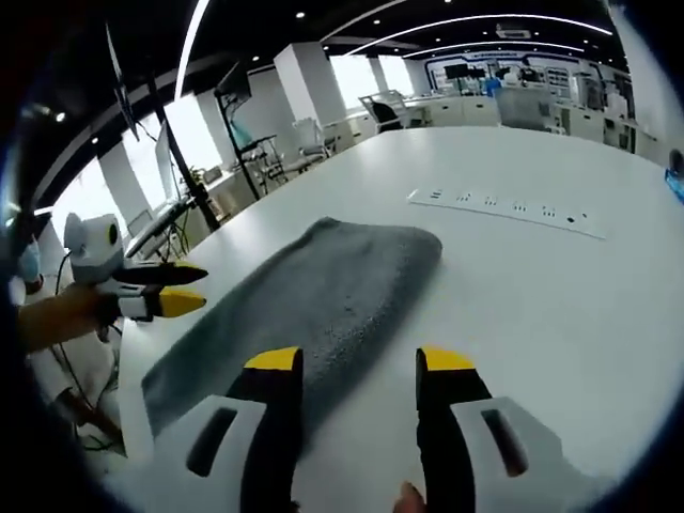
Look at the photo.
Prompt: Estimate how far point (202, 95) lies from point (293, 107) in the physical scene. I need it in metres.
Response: 2.066

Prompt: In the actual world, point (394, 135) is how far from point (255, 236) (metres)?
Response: 0.665

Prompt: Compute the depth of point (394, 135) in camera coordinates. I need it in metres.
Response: 0.786

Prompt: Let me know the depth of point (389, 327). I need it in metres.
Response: 0.164

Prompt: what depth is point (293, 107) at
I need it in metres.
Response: 3.849

